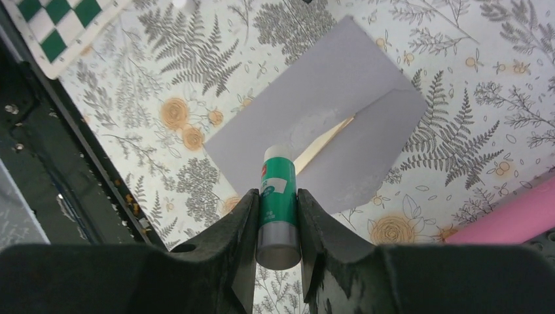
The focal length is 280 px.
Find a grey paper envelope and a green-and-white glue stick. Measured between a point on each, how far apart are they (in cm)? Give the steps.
Grey paper envelope: pixel (343, 81), depth ≈ 30.1 cm
Green-and-white glue stick: pixel (278, 248), depth ≈ 11.5 cm
Difference in the image plane ≈ 13.8 cm
Depth difference = 30.1 − 11.5 = 18.6 cm
Total distance = √(difference in the image plane² + depth difference²) = √(13.8² + 18.6²) = 23.2 cm
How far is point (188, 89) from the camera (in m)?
0.35
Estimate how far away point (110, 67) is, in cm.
37.5
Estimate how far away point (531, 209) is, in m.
0.24
